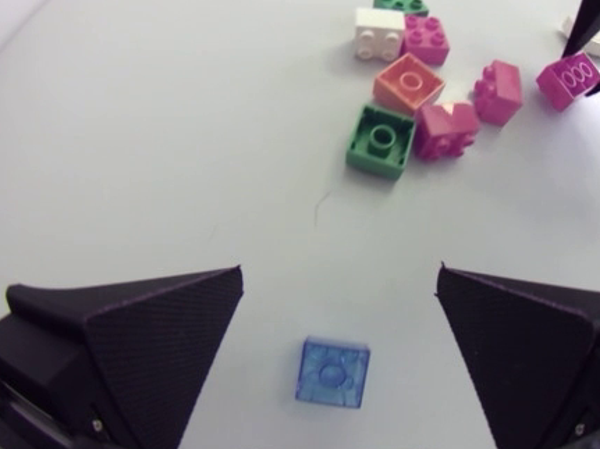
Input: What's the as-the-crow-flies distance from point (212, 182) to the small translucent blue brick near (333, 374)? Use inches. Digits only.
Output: 5.0
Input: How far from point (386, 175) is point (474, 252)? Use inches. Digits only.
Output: 2.7
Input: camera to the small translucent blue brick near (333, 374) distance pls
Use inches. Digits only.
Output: 5.6
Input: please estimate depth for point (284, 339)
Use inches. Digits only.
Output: 6.4
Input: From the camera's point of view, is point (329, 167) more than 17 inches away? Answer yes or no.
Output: no
